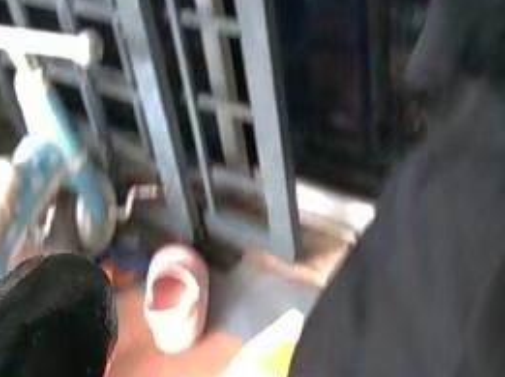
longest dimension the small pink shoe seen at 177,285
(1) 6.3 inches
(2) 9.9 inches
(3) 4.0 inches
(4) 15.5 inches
1
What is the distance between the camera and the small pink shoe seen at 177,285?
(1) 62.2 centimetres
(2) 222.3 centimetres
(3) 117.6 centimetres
3
